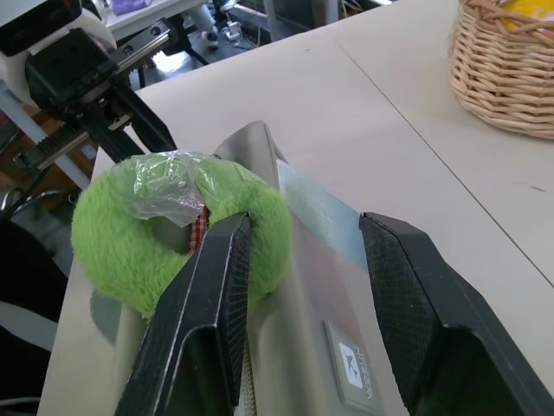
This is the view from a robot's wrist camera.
### In terms of distance from the camera, does the point at column 526, row 231 exceed the point at column 281, row 294? Reply YES or NO.
YES.

### Depth to the point at column 396, row 142, please. No need to be exact.
~14 in.

### From this vantage point, how far off is the point at column 423, row 250? No need to be exact.
~3 in.

### Identify whichever of the point at column 88, row 193 and the point at column 305, row 57 lies farther from the camera.
The point at column 305, row 57.

### How far away from the viewer does the point at column 253, row 223 sit? No need to be exact.
~4 in.

### Based on this photo, what's the distance between the point at column 253, row 223 and the point at column 423, row 250? No need to be exact.
~2 in.

### how far apart the point at column 88, row 193 and the point at column 281, row 294
No need to be exact.
~3 in.

